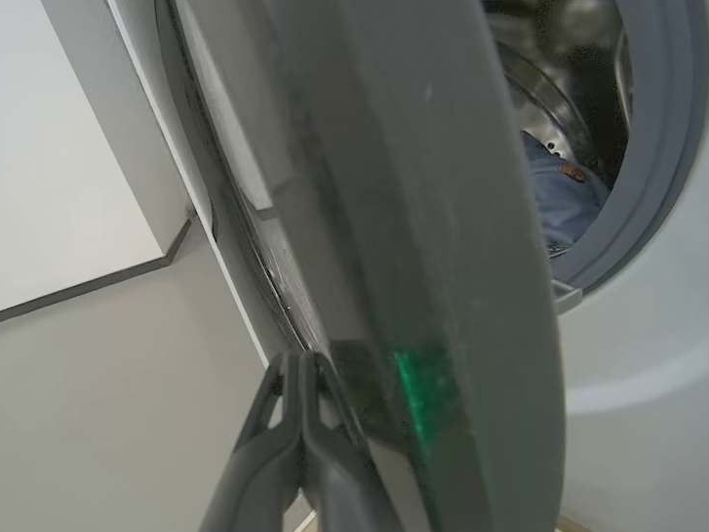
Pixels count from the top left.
Is the clothes @ column 564, row 205 or pixel column 641, row 497 the nearer one? Tell me briefly. Answer: Pixel column 641, row 497, it seems.
I'm trying to figure out if pixel column 627, row 508 or pixel column 615, row 272 is closer to the camera. Which? Answer in a sentence. Answer: That would be pixel column 615, row 272.
Is the camera closer to pixel column 646, row 418 than to pixel column 654, row 76? Write 1 for yes and 0 for no. Answer: 0
How far is it from pixel column 654, row 76 over to the clothes @ column 564, row 205? Tell me briefly. Answer: About 7.7 in, straight-line.
How far is pixel column 656, row 67 from where the picture was taken? Tell me briefly. Answer: Roughly 9.3 in.
From where this photo was taken, how far away is pixel column 140, row 475? Tell me briefly. Answer: 27.2 in or so.
